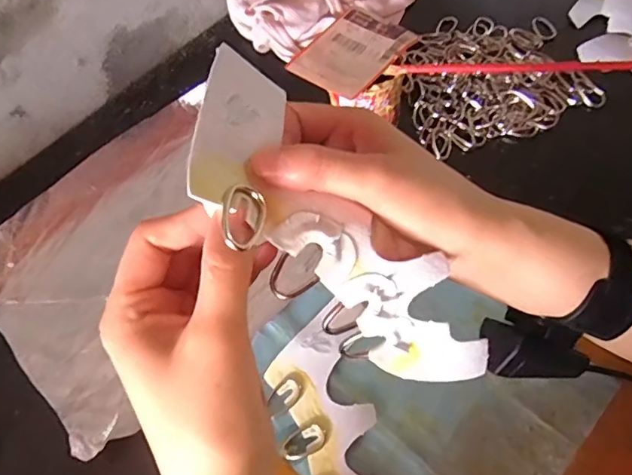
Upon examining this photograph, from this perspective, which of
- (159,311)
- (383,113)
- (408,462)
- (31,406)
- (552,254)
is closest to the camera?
(159,311)

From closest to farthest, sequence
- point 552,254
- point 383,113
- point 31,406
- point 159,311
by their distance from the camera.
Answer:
point 159,311 → point 552,254 → point 31,406 → point 383,113

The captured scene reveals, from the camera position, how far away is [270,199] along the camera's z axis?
227mm

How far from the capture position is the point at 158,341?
0.209m

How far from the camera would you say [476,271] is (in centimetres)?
26.8

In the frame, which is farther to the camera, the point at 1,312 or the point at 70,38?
the point at 70,38

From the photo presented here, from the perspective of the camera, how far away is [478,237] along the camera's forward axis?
0.803ft

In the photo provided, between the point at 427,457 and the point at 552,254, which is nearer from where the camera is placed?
the point at 552,254

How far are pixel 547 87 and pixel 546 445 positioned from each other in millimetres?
334

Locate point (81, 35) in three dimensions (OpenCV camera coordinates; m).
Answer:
(-0.228, -0.197, 0.509)

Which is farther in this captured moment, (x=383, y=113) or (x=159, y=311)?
(x=383, y=113)

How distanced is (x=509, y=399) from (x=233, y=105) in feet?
0.964

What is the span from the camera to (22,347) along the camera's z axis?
0.439 m

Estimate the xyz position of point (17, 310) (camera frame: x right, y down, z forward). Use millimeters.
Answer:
(-259, 63, 457)

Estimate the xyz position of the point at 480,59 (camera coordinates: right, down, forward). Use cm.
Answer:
(17.0, -18.4, 53.3)

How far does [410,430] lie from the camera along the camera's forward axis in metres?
0.379

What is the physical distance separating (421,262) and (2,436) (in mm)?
365

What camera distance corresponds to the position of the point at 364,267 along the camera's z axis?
0.749 feet

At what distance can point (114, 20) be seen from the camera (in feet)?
1.722

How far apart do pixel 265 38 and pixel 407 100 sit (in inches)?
6.76

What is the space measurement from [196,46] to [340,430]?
17.71 inches

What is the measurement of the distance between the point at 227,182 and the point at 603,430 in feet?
1.059

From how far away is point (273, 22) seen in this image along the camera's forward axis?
56.2cm
